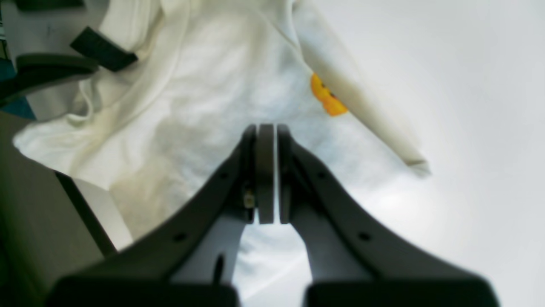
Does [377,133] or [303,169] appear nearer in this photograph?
[303,169]

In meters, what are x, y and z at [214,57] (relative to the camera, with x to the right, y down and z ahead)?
(-0.042, -0.068, 0.166)

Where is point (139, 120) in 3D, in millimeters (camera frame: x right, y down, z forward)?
(-103, -26, 180)

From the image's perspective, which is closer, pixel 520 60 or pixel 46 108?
pixel 520 60

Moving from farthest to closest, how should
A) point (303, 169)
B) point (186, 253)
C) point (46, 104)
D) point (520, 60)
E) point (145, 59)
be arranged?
point (46, 104)
point (145, 59)
point (520, 60)
point (303, 169)
point (186, 253)

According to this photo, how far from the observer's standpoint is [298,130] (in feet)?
0.502

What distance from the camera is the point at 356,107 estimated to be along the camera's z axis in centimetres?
15.8

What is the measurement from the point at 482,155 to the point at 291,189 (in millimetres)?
128

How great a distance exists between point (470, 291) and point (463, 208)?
14.1cm

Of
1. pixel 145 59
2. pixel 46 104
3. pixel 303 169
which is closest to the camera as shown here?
pixel 303 169

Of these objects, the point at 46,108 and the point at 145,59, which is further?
the point at 46,108

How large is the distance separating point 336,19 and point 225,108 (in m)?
0.097

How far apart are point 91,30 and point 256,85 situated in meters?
0.118

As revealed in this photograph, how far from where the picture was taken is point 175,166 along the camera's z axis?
0.183 meters

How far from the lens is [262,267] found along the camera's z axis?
7.08 inches

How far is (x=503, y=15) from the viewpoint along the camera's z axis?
129 millimetres

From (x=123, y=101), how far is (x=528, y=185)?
0.279 meters

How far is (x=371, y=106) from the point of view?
0.507ft

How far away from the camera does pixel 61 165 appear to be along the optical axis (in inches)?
7.76

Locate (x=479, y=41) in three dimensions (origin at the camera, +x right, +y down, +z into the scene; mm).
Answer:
(120, -65, 134)

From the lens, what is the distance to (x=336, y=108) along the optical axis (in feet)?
0.472

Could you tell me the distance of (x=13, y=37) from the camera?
0.281m

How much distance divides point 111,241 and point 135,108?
175 mm
